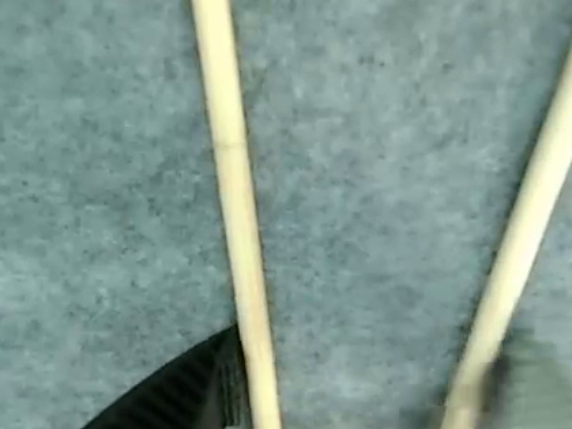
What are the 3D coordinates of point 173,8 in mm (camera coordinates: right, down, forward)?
(-17, -31, 94)

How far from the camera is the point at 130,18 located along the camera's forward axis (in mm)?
94

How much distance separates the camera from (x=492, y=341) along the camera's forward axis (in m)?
0.113

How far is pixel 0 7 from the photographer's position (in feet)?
0.307

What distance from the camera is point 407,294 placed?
0.112 meters

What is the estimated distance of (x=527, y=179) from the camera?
10.3cm

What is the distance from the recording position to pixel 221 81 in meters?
0.095

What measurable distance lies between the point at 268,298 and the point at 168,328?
0.79 inches

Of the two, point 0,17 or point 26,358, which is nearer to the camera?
point 0,17

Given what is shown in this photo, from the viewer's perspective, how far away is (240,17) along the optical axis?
0.094m

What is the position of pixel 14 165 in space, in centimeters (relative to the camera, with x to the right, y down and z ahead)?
(-4.5, -0.8, 10.3)

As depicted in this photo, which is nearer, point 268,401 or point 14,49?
point 14,49

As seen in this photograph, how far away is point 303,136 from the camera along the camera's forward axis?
0.101 metres

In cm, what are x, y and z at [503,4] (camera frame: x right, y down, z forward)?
(3.2, -3.1, 9.4)

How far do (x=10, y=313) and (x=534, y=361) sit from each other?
9.5cm

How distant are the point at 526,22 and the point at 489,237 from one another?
0.035 meters

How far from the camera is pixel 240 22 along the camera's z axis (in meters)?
0.095

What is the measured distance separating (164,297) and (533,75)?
0.072 metres

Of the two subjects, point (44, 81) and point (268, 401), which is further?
point (268, 401)

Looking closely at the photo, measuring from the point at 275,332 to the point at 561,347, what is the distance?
5.4cm

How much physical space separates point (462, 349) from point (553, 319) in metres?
0.017
